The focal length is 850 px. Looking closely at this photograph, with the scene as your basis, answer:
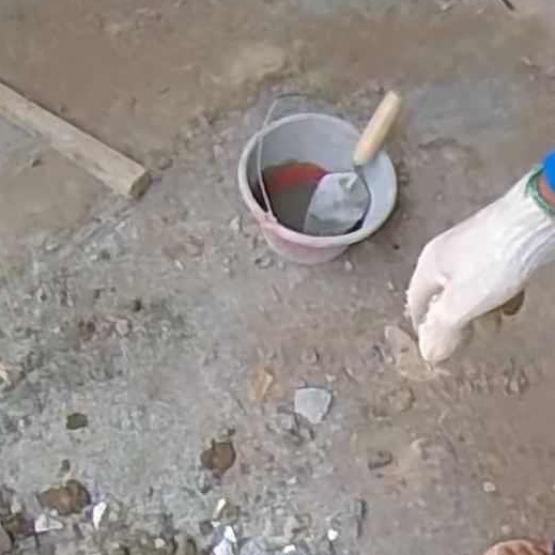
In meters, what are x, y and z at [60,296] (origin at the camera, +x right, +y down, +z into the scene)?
(-0.363, 0.032, 1.401)

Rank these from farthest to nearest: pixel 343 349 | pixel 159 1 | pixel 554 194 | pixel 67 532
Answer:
pixel 159 1, pixel 343 349, pixel 67 532, pixel 554 194

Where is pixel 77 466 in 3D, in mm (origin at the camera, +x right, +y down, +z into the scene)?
(-304, 288, 1274)

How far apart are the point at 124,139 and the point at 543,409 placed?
0.849 meters

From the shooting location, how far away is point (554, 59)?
1.653 m

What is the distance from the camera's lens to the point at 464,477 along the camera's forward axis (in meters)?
1.263

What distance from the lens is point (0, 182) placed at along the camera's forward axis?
59.62 inches

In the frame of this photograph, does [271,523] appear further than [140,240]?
No

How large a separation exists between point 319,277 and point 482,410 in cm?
33.6

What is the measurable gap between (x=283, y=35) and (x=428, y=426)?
32.57 inches

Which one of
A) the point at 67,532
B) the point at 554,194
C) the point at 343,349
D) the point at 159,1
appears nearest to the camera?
the point at 554,194

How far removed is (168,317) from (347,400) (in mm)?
324

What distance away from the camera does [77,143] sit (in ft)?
4.974

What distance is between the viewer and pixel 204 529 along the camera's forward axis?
4.030 ft

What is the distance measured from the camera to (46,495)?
4.092 feet

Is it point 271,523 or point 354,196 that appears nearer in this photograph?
point 271,523

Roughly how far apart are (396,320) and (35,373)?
588mm

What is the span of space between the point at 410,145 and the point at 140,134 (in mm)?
489

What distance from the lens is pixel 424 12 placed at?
172.6 centimetres

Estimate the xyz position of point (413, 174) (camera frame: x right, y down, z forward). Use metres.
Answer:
(0.240, -0.182, 1.519)

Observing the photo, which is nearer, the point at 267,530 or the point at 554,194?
the point at 554,194

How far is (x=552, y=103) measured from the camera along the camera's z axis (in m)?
1.611

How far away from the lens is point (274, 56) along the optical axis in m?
1.619
